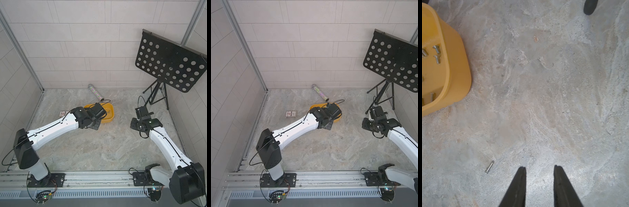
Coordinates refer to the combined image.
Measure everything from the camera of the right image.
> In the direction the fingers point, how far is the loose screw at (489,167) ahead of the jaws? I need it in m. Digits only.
0.105
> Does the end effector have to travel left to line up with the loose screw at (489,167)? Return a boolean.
true
